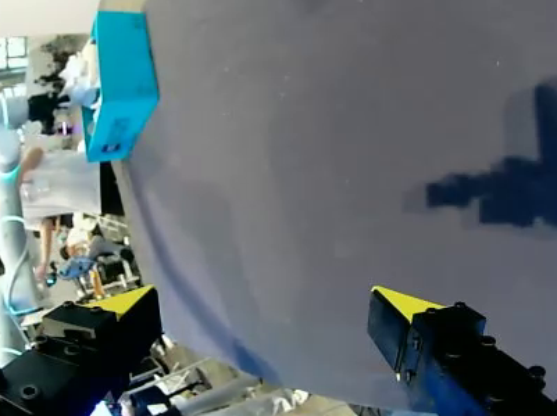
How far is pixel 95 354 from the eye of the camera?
0.061 metres

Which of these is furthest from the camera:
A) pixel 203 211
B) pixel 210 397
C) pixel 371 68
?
pixel 210 397

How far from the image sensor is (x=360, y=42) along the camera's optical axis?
0.248m

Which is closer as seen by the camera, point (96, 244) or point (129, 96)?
point (129, 96)

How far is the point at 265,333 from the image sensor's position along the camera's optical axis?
0.475 metres

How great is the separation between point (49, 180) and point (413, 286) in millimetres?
1685

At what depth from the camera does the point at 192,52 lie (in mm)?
461

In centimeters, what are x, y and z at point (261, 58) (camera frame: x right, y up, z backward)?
(-2.1, 19.5, -34.8)

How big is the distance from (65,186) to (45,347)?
1.653 metres

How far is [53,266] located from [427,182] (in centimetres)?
412.2

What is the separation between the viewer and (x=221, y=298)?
1.844ft

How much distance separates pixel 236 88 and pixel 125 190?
0.742 meters

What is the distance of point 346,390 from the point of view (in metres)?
0.363

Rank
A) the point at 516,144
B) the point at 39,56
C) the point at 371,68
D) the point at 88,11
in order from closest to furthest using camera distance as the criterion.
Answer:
1. the point at 516,144
2. the point at 371,68
3. the point at 88,11
4. the point at 39,56

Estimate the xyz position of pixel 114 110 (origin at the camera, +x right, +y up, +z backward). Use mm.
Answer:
(-370, 217, -559)

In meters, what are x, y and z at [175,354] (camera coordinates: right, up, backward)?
(-1.494, -2.218, -3.781)

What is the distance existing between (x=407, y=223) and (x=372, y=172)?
6.1cm

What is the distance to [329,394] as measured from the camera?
15.34 inches

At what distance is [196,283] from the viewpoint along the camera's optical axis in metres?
0.634

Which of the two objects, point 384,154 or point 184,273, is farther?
point 184,273

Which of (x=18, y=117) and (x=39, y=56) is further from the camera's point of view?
(x=39, y=56)

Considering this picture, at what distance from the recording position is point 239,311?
0.522m

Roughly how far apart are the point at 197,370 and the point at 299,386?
136.88 inches
